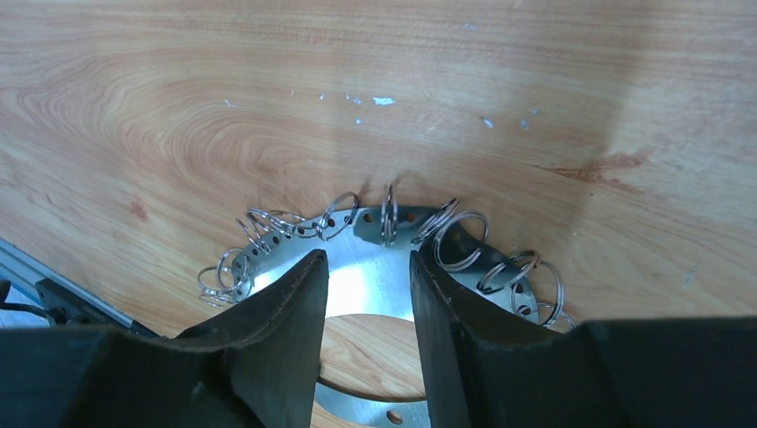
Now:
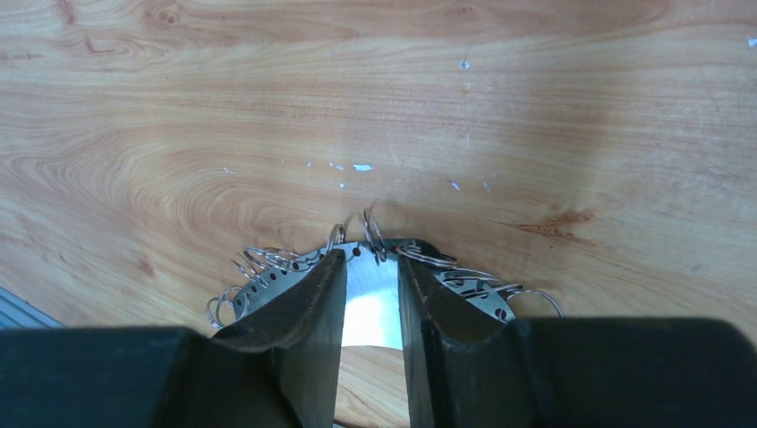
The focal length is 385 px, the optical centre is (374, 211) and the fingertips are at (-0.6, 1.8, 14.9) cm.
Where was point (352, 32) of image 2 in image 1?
out of view
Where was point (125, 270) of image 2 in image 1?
[116, 213]
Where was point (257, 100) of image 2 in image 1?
[266, 21]
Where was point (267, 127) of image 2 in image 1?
[276, 53]
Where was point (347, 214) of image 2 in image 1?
[362, 154]
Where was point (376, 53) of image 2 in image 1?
out of view
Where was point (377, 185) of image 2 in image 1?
[398, 122]
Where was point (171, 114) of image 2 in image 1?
[167, 38]
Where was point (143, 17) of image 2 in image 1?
out of view
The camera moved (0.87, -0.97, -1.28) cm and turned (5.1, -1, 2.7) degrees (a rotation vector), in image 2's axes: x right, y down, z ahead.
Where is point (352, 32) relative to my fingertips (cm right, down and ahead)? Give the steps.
Match in image 1: out of view, so can't triangulate
Depth by eye ≈ 13.7 cm
Right of the camera = (x - centre x) * depth / focal length = (352 - 374) * 13.7 / 385 = -0.8 cm
Down from the camera = (y - centre y) * depth / focal length = (32 - 211) * 13.7 / 385 = -6.4 cm
Offset = (right, down, depth) - fingertips = (-0.8, -6.4, 13.7) - (-0.6, 1.8, 14.9) = (-0.2, -8.2, -1.2) cm
Would the fingertips close on that exact spot? no
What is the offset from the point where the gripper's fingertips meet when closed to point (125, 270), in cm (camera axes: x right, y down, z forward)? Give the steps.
Match in image 1: (116, 213)
Lens distortion: small
With the camera's turn undone = (116, 213) rotated by (-5.1, 1, -2.7) degrees = (125, 259)
Parallax in y = 259 - 270 = -11 px
Pixels from centre = 259 - 211 = 48 px
Depth = (focal length * move down - pixels from centre * move ahead) / parallax = (385 * (-0.97) - 48 * (-1.28)) / (-11) = (-373.45 - (-61.44)) / (-11) = -312.01 / (-11) = 28.4 cm
Right of the camera ≈ -18.6 cm
Down from the camera ≈ 4.4 cm
Offset = (right, down, depth) - fingertips = (-18.6, 4.4, 28.4) - (-0.6, 1.8, 14.9) = (-18.0, 2.6, 13.5) cm
Would the fingertips close on that exact spot? no
